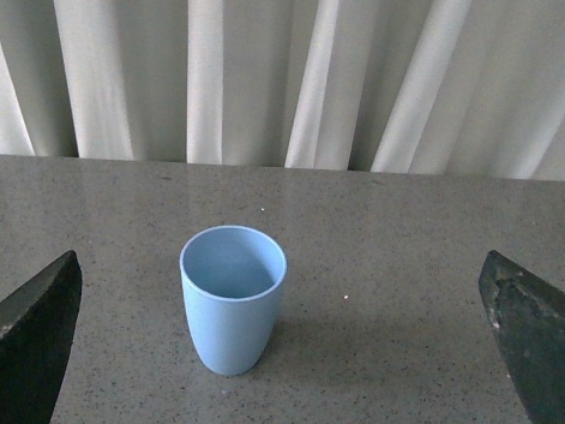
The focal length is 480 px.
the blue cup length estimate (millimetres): 114
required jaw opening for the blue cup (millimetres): 66
